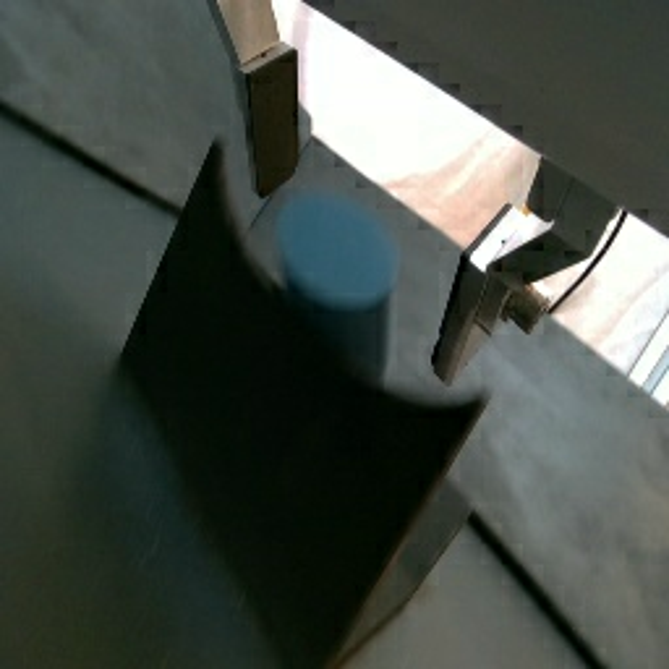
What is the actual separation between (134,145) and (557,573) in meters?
0.413

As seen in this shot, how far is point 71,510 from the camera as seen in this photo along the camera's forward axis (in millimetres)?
101

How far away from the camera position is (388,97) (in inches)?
25.04

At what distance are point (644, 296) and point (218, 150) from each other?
19.69 inches

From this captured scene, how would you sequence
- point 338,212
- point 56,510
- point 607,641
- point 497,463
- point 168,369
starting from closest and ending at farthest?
point 56,510, point 338,212, point 168,369, point 607,641, point 497,463

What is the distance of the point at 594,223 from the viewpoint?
0.291 feet

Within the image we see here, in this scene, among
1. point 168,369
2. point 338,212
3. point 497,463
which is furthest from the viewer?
point 497,463

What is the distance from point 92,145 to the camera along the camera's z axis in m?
0.320

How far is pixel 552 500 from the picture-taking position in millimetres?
304

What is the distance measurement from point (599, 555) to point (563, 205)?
0.273 m

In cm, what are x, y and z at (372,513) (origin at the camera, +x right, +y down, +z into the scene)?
(1.2, 3.4, 10.4)

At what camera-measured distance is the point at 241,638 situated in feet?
0.349

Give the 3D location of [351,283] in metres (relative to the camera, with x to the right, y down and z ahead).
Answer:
(0.007, -0.011, 0.115)

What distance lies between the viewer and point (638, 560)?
282 millimetres

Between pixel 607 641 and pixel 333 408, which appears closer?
pixel 333 408

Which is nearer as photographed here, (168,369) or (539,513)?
(168,369)

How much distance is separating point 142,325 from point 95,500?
2.58 inches

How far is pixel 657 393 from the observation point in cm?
40.5

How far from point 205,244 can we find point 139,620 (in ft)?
0.300

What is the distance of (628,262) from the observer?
0.469 m

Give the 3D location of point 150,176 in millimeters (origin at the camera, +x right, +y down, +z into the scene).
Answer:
(-157, -107, 362)

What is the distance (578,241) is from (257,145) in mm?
96

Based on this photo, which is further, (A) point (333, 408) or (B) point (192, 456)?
(B) point (192, 456)
